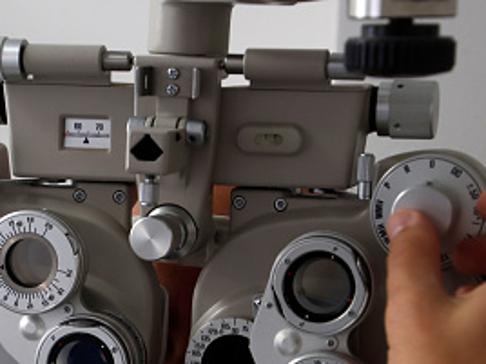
| deeper object, the spot at (267,24) vs the spot at (149,292) | spot at (267,24) |
| 3D distance between the dark lens at (318,287) and the numbered dial at (434,196) (m) | 0.062 |
| camera-to-numbered dial at (434,196) distance (m) | 0.674 |
| the dark lens at (318,287) distance from lens (m) | 0.698 |
